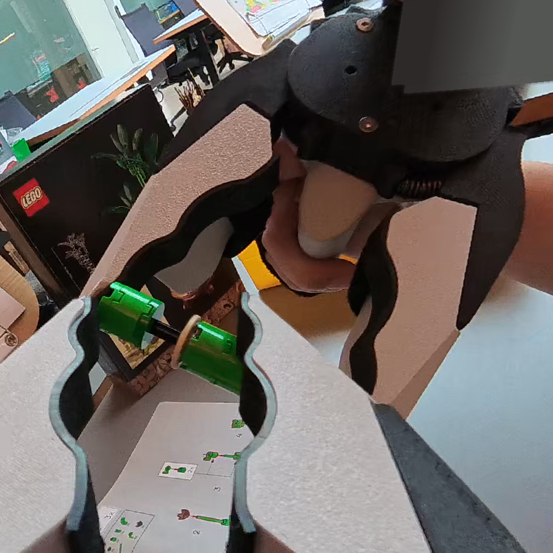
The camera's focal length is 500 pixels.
### depth of the dark set box at pixel x=86, y=203
I'd estimate 0.457 m.

### How far into the scene is the green stem at pixel x=172, y=334, counting from the camera?
The depth is 0.142 m.

### Pixel x=426, y=265 and pixel x=481, y=526: which of them is farther from the lens?
That would be pixel x=426, y=265.

